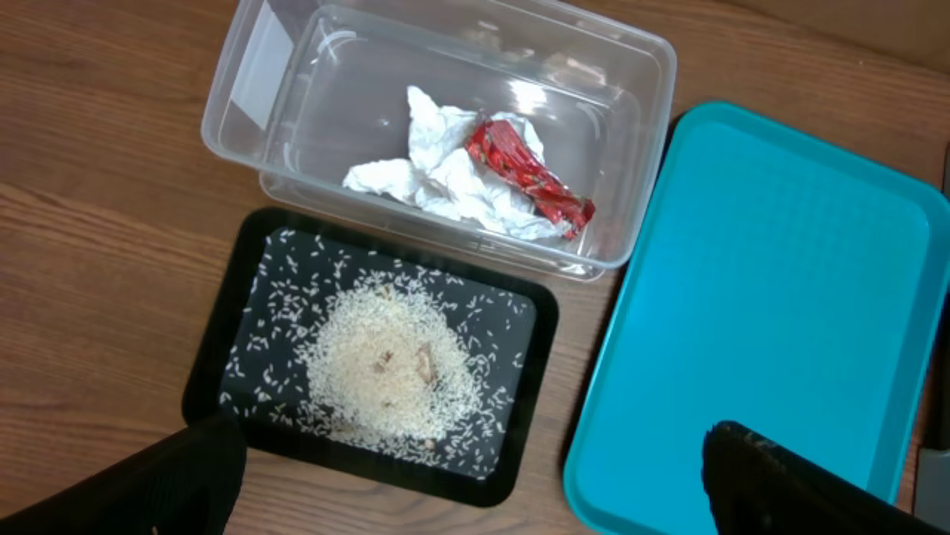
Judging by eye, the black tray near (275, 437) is sixteen inches from the camera.
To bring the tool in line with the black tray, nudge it left.
